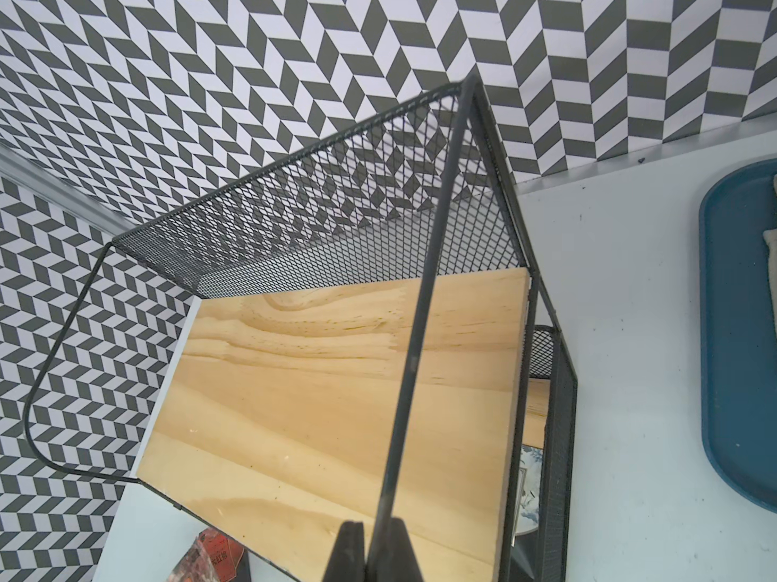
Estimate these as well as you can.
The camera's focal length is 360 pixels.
Question: if the hand moves 100 mm straight ahead, does it still fall short of the blue tray located at 756,400
Answer yes or no.
Answer: yes

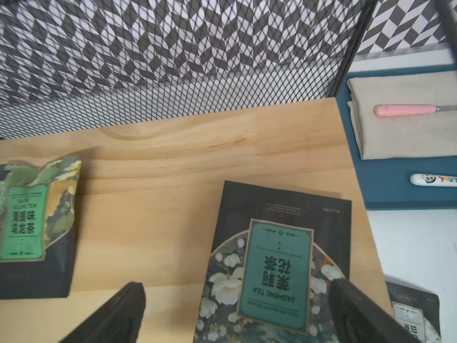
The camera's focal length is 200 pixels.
Question: if the hand moves 390 mm straight ahead, does it still fall short of the blue tray located at 388,188
Answer yes or no.
Answer: no

